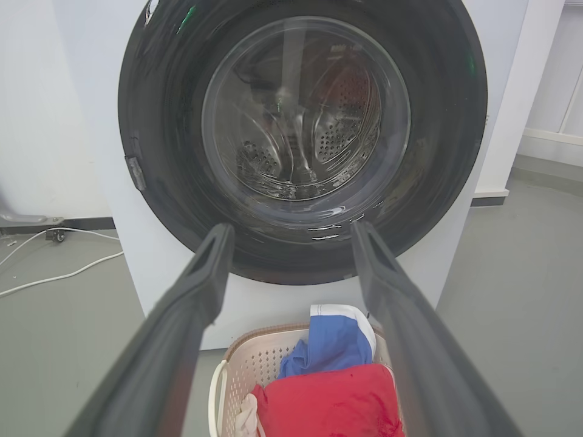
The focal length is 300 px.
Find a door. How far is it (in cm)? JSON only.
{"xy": [163, 152], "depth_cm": 40.0}
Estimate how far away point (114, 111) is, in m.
0.38
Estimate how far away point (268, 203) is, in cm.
51.5
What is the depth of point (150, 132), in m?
0.38
